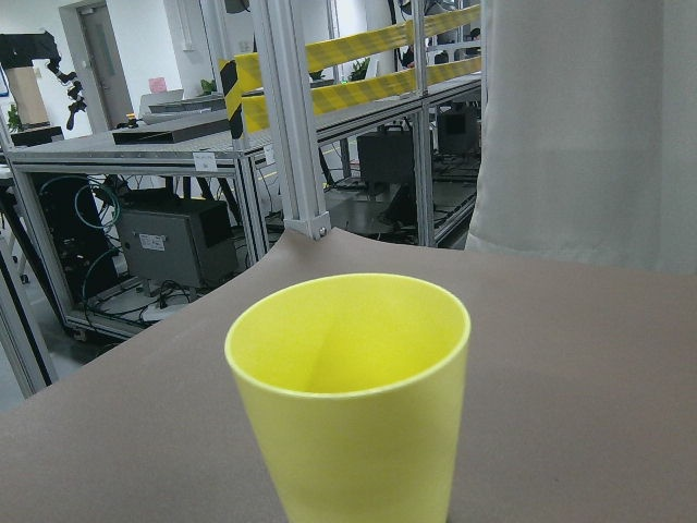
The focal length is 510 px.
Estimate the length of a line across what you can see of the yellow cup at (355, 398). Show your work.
Physical size: about 6.8 cm
Endpoints: (242, 398), (462, 398)
Size in the image = 462 - 242 = 220 px
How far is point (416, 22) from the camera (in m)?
2.090
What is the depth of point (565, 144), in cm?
90.7
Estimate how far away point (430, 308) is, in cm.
18.9
